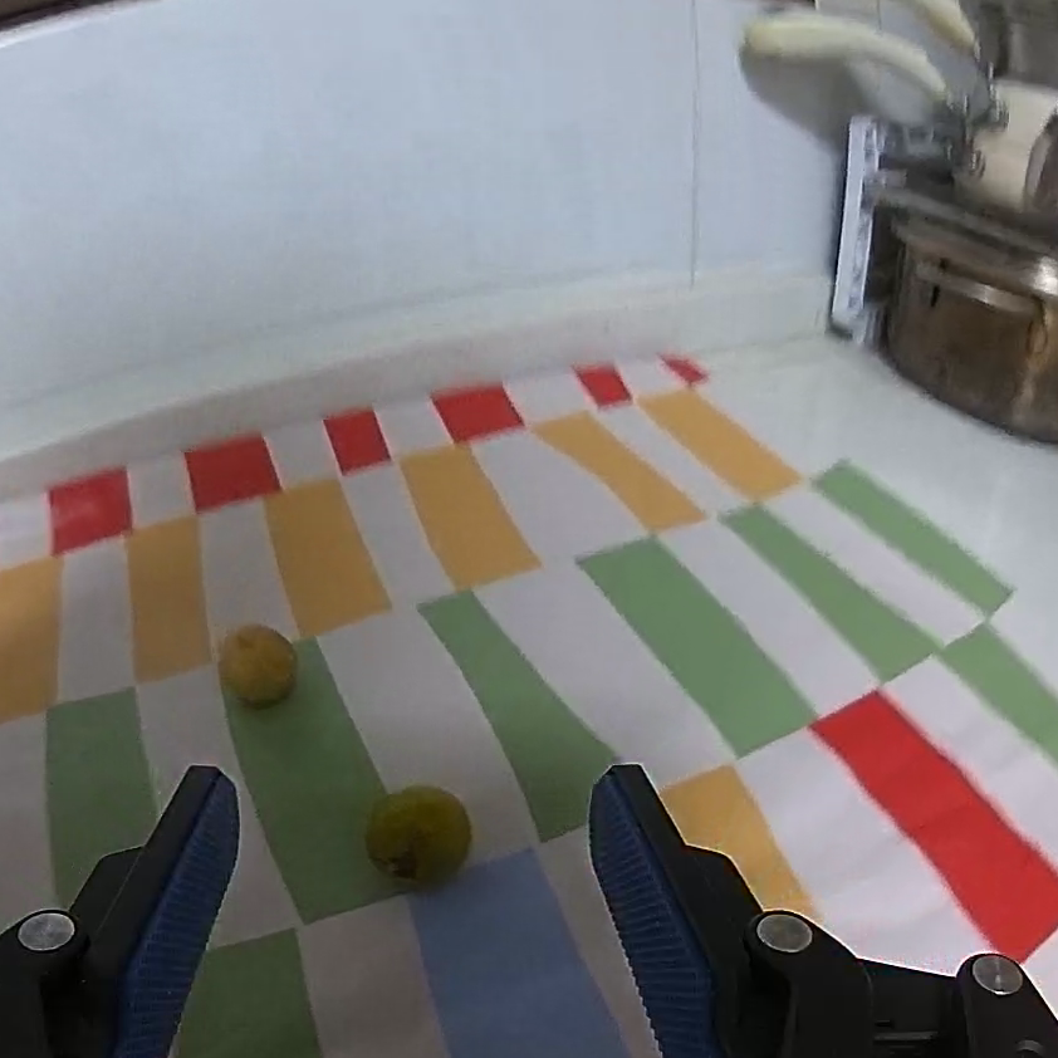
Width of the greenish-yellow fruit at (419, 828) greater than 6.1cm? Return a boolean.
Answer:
False
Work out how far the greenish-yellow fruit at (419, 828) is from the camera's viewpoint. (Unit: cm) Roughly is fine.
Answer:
19cm
